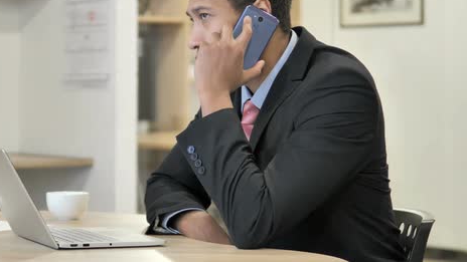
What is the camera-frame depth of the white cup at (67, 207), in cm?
366.5
